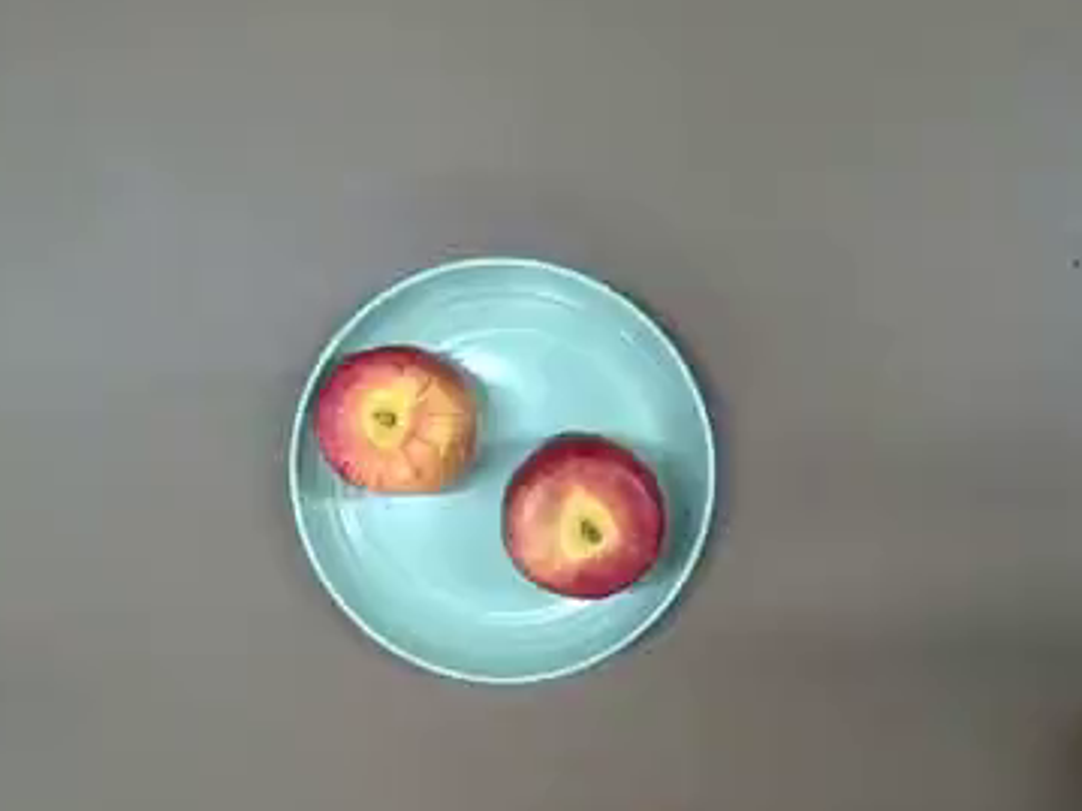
Quick check: width of the green plate? Report lengths in meters. 0.20 m
